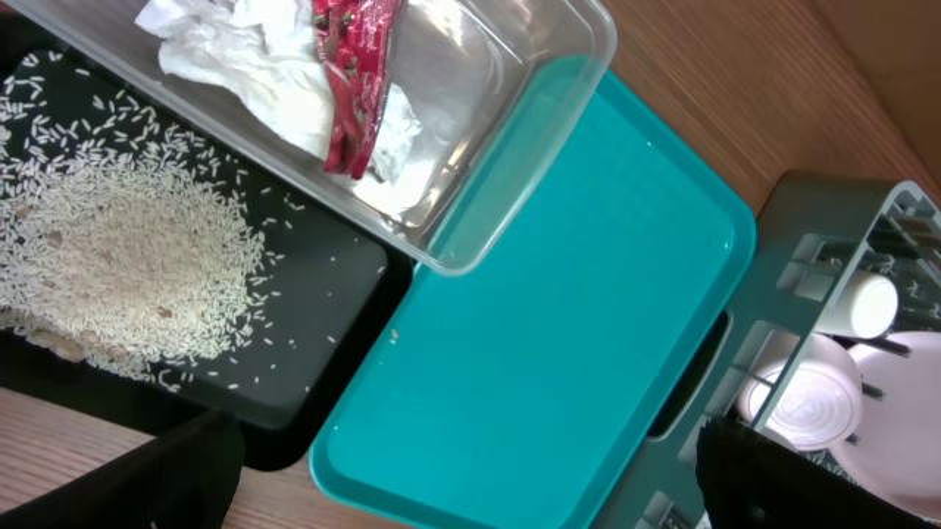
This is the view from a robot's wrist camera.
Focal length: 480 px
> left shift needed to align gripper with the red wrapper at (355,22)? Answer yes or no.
yes
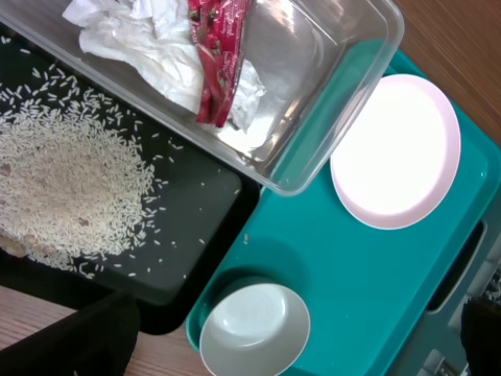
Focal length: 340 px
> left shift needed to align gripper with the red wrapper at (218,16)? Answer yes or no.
yes
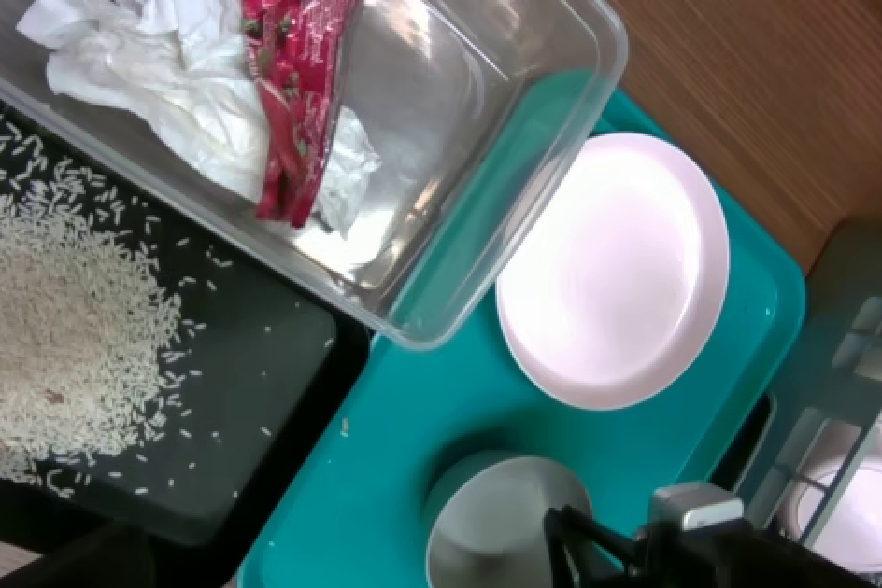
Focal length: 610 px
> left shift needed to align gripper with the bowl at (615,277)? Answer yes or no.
no
